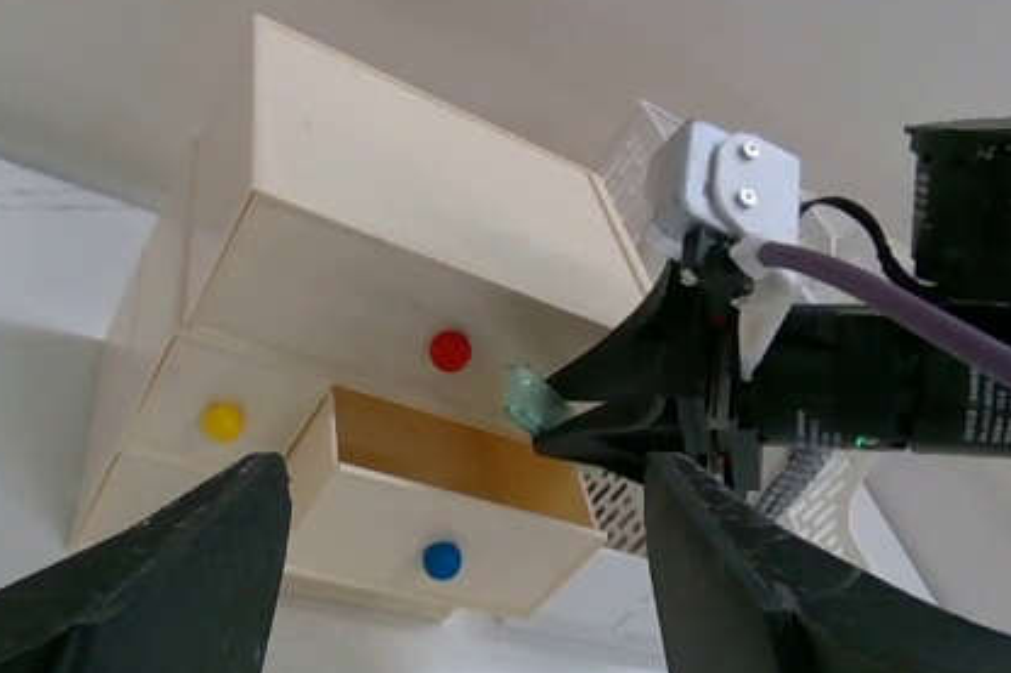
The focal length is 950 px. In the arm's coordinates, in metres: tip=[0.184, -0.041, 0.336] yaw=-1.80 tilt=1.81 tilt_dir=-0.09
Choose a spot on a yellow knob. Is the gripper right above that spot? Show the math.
Yellow knob: pixel (219, 419)
Where the gripper would land: below the image
Error right in the image ≈ -0.014 m
Error up in the image ≈ 0.231 m
Image right, in the arm's axes = (cos(yaw), sin(yaw)) = (cos(-1.80), sin(-1.80)) = (-0.227, -0.974)
Image up, in the arm's axes = (-sin(yaw), cos(yaw)) = (0.974, -0.227)
Move = error right × image right + error up × image up = -0.014 × (-0.227, -0.974) + 0.231 × (0.974, -0.227) = (0.228, -0.039) m
New position = tip + move = (0.184, -0.041) + (0.228, -0.039) = (0.412, -0.080) m
Length of the move = √(0.228² + (-0.039)²) = 0.231 m
Lined up (within 0.02 m)? 0.231 ≥ 0.02, so no
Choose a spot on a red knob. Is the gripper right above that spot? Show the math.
Red knob: pixel (448, 353)
Where the gripper would land: below the image
Error right in the image ≈ 0.062 m
Error up in the image ≈ 0.245 m
Image right, in the arm's axes = (cos(yaw), sin(yaw)) = (cos(-1.80), sin(-1.80)) = (-0.227, -0.974)
Image up, in the arm's axes = (-sin(yaw), cos(yaw)) = (0.974, -0.227)
Move = error right × image right + error up × image up = 0.062 × (-0.227, -0.974) + 0.245 × (0.974, -0.227) = (0.225, -0.116) m
New position = tip + move = (0.184, -0.041) + (0.225, -0.116) = (0.409, -0.157) m
Length of the move = √(0.225² + (-0.116)²) = 0.253 m
Lined up (within 0.02 m)? 0.253 ≥ 0.02, so no
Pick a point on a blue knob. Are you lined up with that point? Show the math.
Blue knob: pixel (438, 560)
Where the gripper would land: below the image
Error right in the image ≈ 0.105 m
Error up in the image ≈ 0.203 m
Image right, in the arm's axes = (cos(yaw), sin(yaw)) = (cos(-1.80), sin(-1.80)) = (-0.227, -0.974)
Image up, in the arm's axes = (-sin(yaw), cos(yaw)) = (0.974, -0.227)
Move = error right × image right + error up × image up = 0.105 × (-0.227, -0.974) + 0.203 × (0.974, -0.227) = (0.174, -0.148) m
New position = tip + move = (0.184, -0.041) + (0.174, -0.148) = (0.358, -0.189) m
Length of the move = √(0.174² + (-0.148)²) = 0.228 m
Lined up (within 0.02 m)? 0.228 ≥ 0.02, so no
